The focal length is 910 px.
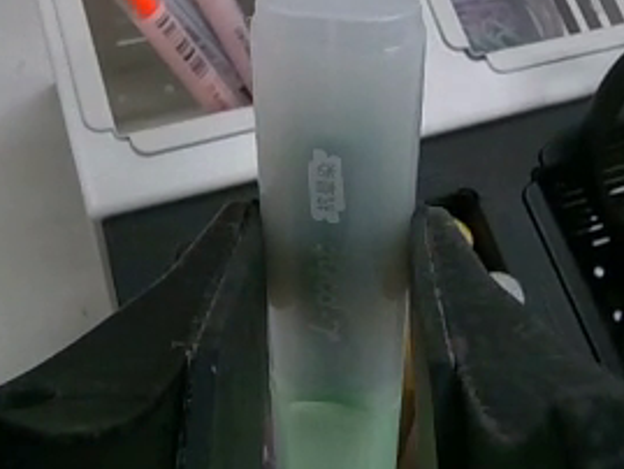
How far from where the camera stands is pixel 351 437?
16.2 cm

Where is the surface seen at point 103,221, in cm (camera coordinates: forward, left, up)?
(20.6, 4.6, 0.3)

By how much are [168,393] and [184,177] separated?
137mm

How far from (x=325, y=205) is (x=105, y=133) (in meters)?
0.095

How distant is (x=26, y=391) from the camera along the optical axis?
0.079 metres

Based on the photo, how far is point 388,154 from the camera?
0.419 feet

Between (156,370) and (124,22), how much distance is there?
0.207m

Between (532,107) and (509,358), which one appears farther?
(532,107)

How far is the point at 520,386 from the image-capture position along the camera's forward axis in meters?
0.077

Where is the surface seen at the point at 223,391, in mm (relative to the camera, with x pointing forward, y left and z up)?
(95, 9, -16)

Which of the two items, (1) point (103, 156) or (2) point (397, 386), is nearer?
(2) point (397, 386)

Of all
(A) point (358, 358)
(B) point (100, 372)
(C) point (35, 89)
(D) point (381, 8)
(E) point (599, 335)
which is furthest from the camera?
(C) point (35, 89)

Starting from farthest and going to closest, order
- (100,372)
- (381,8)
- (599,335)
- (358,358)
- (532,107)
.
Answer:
(532,107)
(599,335)
(358,358)
(381,8)
(100,372)

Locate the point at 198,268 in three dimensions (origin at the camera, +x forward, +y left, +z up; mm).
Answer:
(115, 14, -4)

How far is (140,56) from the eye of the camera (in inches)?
11.45

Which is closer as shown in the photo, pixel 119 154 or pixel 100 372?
pixel 100 372

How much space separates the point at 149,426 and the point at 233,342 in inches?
1.23

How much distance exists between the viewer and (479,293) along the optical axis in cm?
10.3

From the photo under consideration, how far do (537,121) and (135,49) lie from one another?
0.131 meters

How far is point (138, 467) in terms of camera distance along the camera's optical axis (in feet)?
0.217

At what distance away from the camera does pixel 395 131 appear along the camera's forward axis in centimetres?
12.6

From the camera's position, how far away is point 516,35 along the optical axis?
0.299m

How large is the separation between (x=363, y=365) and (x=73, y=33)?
0.380ft
